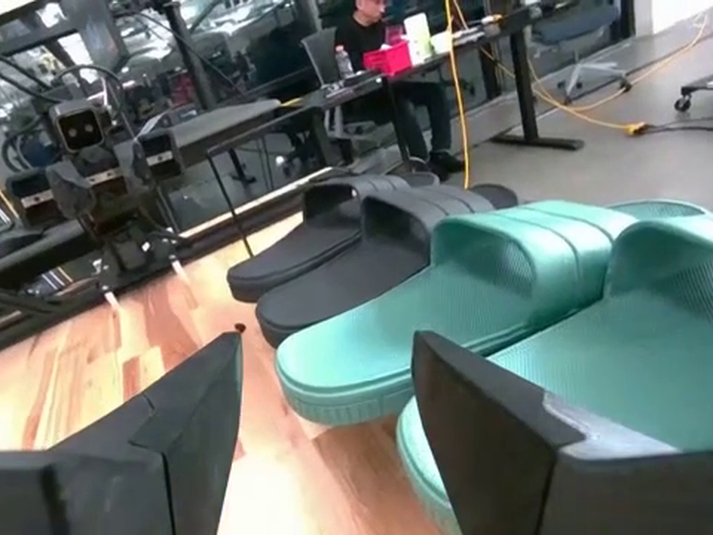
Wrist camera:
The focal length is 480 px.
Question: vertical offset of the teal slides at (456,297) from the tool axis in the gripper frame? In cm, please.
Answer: 5.9 cm down

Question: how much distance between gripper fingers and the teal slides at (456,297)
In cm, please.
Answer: 19.2 cm

